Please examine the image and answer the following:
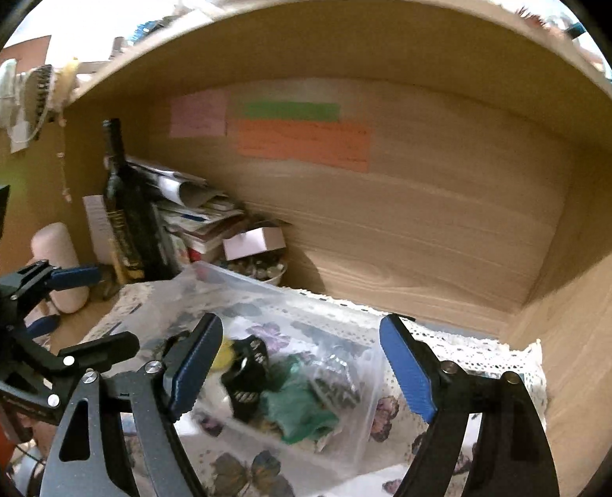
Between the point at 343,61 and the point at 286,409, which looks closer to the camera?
the point at 286,409

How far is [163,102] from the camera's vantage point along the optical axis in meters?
0.368

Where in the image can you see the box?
(369, 393)

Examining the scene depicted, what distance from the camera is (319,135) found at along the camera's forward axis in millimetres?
314

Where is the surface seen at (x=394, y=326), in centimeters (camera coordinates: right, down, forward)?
(3.9, 3.4, 9.9)

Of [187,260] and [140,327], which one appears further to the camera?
[187,260]

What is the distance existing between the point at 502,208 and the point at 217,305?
43.5 cm

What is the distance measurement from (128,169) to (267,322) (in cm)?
29.7

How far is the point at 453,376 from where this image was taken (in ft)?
0.209

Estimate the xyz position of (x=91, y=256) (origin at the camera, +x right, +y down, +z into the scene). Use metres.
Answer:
(-0.418, 0.012, 0.336)

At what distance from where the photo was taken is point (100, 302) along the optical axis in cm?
30.7

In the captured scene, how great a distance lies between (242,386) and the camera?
175 mm

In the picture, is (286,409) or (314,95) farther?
(314,95)

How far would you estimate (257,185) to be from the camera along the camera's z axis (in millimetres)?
384

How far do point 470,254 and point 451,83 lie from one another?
0.237 metres

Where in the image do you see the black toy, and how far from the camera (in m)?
(248, 381), 0.179 m

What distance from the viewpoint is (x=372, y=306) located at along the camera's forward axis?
1.305 feet

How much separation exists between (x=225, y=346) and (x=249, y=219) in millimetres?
191

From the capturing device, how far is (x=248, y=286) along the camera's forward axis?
29.8cm

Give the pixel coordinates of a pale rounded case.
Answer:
(59, 263)
